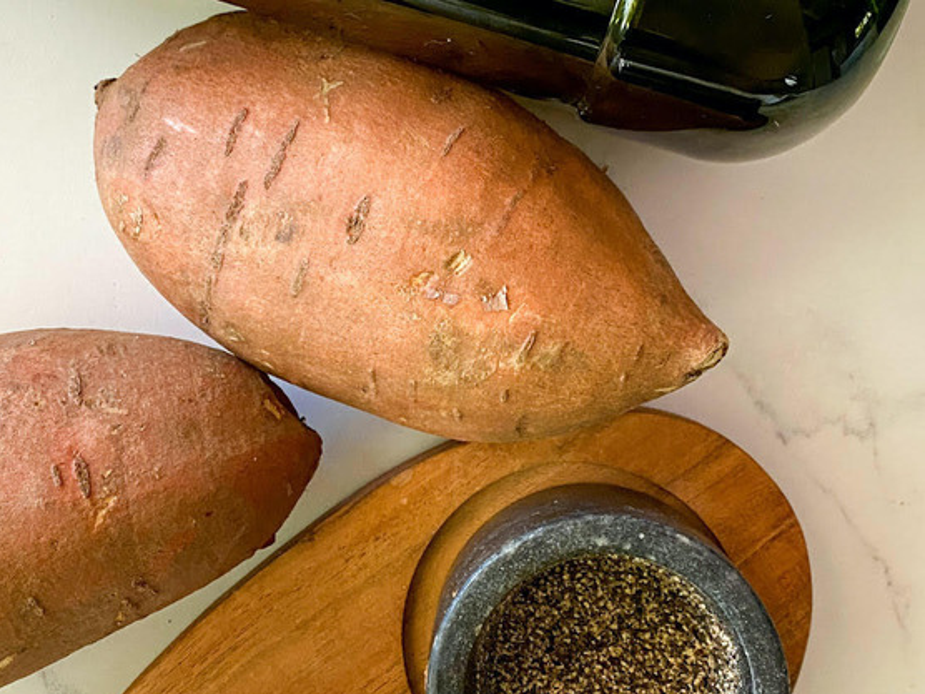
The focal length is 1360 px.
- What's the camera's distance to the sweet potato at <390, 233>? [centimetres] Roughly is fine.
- Roughly 28 centimetres
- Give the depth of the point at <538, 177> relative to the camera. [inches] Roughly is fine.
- Roughly 11 inches
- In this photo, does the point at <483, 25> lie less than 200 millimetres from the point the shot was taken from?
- No
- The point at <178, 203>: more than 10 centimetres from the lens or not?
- Yes
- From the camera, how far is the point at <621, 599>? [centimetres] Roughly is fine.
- Roughly 32 centimetres
